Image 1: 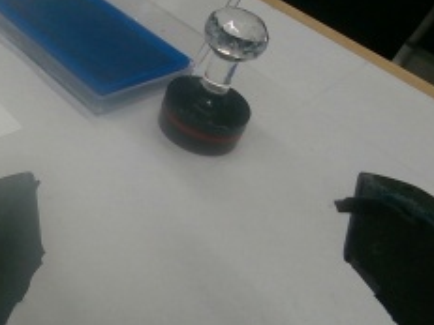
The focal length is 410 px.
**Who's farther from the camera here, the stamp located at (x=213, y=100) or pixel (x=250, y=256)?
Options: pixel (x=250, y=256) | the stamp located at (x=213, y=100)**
the stamp located at (x=213, y=100)

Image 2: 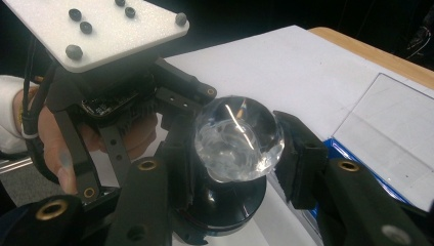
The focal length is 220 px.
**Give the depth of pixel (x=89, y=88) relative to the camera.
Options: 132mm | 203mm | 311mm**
132mm

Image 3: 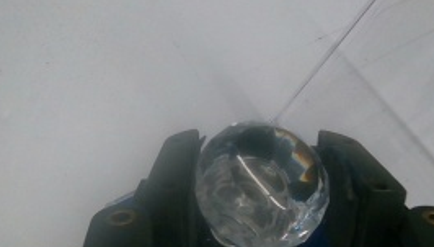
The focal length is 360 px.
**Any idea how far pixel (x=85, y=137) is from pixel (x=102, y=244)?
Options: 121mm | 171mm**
121mm

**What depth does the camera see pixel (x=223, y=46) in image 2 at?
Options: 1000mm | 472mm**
472mm

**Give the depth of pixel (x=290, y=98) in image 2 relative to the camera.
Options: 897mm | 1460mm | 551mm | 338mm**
338mm

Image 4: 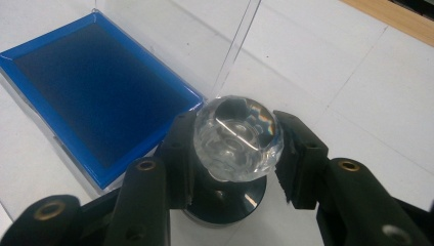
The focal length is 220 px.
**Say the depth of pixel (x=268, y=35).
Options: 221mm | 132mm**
221mm

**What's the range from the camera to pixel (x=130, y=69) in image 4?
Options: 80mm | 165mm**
165mm

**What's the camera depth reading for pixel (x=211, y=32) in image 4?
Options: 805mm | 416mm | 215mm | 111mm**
215mm

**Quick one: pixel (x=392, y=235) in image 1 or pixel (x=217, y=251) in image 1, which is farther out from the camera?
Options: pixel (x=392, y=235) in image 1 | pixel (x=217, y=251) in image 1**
pixel (x=217, y=251) in image 1

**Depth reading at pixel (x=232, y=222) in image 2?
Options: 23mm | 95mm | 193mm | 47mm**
95mm

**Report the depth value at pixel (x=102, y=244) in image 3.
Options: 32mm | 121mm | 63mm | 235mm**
63mm

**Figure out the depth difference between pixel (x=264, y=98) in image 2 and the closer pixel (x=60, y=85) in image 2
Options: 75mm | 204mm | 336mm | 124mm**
204mm

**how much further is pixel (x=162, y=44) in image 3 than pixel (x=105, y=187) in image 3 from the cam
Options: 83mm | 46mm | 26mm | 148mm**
46mm

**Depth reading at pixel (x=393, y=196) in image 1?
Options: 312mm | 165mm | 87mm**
87mm

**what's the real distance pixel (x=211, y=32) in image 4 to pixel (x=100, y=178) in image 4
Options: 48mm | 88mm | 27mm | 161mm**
161mm

